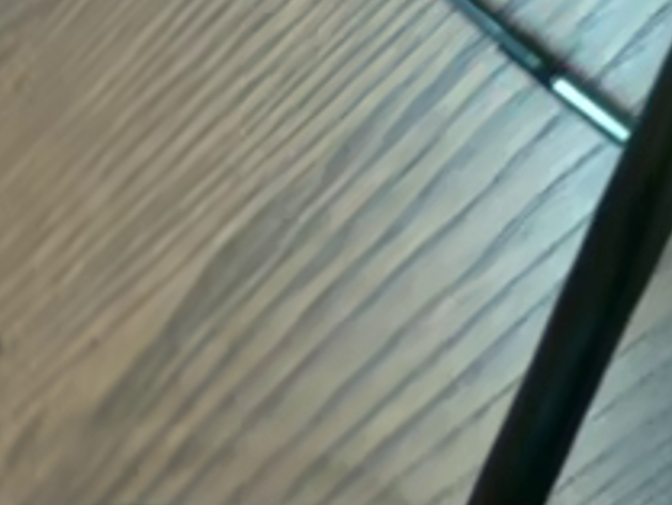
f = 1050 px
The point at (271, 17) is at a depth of 0.266 m.
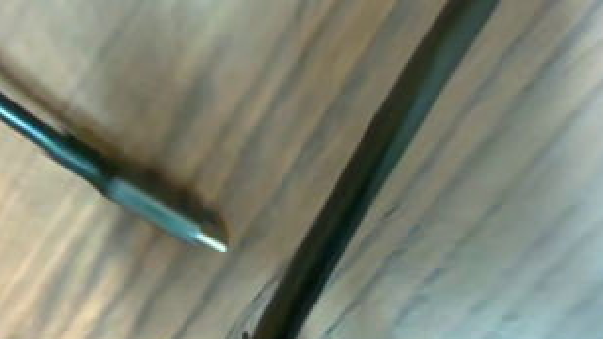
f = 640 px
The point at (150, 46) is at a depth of 0.138 m.
